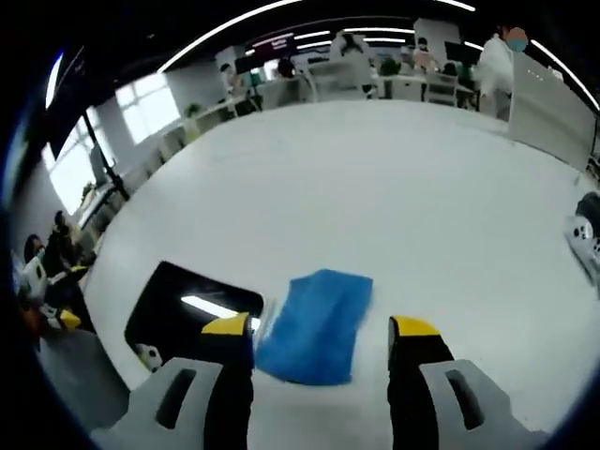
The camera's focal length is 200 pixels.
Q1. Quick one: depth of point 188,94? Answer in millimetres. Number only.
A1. 3692

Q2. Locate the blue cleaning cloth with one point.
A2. 314,323

